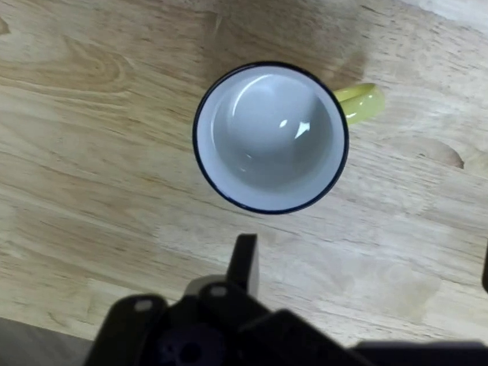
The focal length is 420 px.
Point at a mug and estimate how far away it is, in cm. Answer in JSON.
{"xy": [273, 119], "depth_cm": 33.7}
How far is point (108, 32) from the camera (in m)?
0.32
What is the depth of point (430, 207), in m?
0.37
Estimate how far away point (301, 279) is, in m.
0.39
